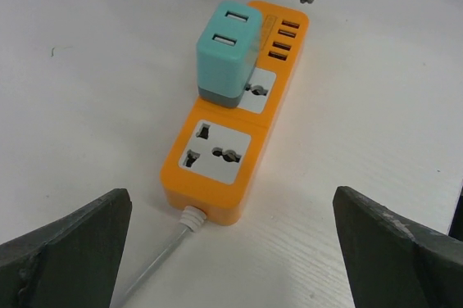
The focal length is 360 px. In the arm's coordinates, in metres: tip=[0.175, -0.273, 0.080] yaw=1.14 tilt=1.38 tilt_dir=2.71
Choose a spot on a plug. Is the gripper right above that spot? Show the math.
Plug: pixel (229, 38)
Going straight down, the gripper lands at: (234, 239)
Offset right in the image ≈ -0.001 m
Offset up in the image ≈ 0.083 m
Image right, in the arm's axes = (cos(yaw), sin(yaw)) = (cos(1.14), sin(1.14)) = (0.418, 0.909)
Image up, in the arm's axes = (-sin(yaw), cos(yaw)) = (-0.909, 0.418)
Move = offset right · image right + offset up · image up = -0.001 · (0.418, 0.909) + 0.083 · (-0.909, 0.418) = (-0.076, 0.034) m
New position = tip + move = (0.175, -0.273) + (-0.076, 0.034) = (0.099, -0.239) m
Length of the move = √((-0.076)² + 0.034²) = 0.083 m
Lined up (within 0.02 m)? 0.083 ≥ 0.02, so no
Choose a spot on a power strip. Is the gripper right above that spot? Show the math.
Power strip: pixel (215, 156)
Going straight down, the gripper lands at: (234, 239)
Offset right in the image ≈ -0.010 m
Offset up in the image ≈ 0.042 m
Image right, in the arm's axes = (cos(yaw), sin(yaw)) = (cos(1.14), sin(1.14)) = (0.418, 0.909)
Image up, in the arm's axes = (-sin(yaw), cos(yaw)) = (-0.909, 0.418)
Move = offset right · image right + offset up · image up = -0.010 · (0.418, 0.909) + 0.042 · (-0.909, 0.418) = (-0.042, 0.008) m
New position = tip + move = (0.175, -0.273) + (-0.042, 0.008) = (0.133, -0.265) m
Length of the move = √((-0.042)² + 0.008²) = 0.043 m
Lined up (within 0.02 m)? 0.043 ≥ 0.02, so no
